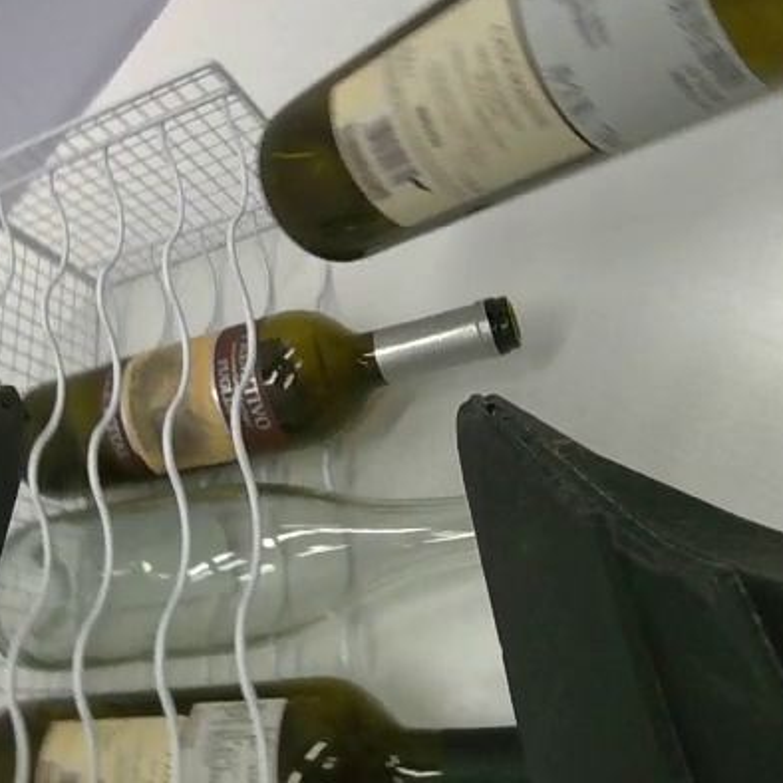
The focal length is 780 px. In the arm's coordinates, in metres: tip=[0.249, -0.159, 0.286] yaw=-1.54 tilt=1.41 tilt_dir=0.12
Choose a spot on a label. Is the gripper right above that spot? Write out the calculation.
Label: pixel (632, 48)
Where the gripper would land: (553, 605)
Error right in the picture ≈ 0.085 m
Error up in the picture ≈ 0.100 m
Picture right, in the arm's axes = (cos(yaw), sin(yaw)) = (cos(-1.54), sin(-1.54)) = (0.031, -1.000)
Picture up, in the arm's axes = (-sin(yaw), cos(yaw)) = (1.000, 0.031)
Move = error right * picture right + error up * picture up = 0.085 * (0.031, -1.000) + 0.100 * (1.000, 0.031) = (0.103, -0.082) m
New position = tip + move = (0.249, -0.159) + (0.103, -0.082) = (0.352, -0.241) m
Distance to move = sqrt(0.103^2 + (-0.082)^2) = 0.132 m
Lined up (within 0.02 m)? 0.132 >= 0.02, so no
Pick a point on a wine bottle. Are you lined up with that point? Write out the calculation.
Wine bottle: pixel (326, 732)
Where the gripper would land: (553, 605)
Error right in the picture ≈ -0.083 m
Error up in the picture ≈ -0.050 m
Picture right, in the arm's axes = (cos(yaw), sin(yaw)) = (cos(-1.54), sin(-1.54)) = (0.031, -1.000)
Picture up, in the arm's axes = (-sin(yaw), cos(yaw)) = (1.000, 0.031)
Move = error right * picture right + error up * picture up = -0.083 * (0.031, -1.000) + (-0.050) * (1.000, 0.031) = (-0.053, 0.081) m
New position = tip + move = (0.249, -0.159) + (-0.053, 0.081) = (0.196, -0.078) m
Distance to move = sqrt((-0.053)^2 + 0.081^2) = 0.097 m
Lined up (within 0.02 m)? 0.097 >= 0.02, so no
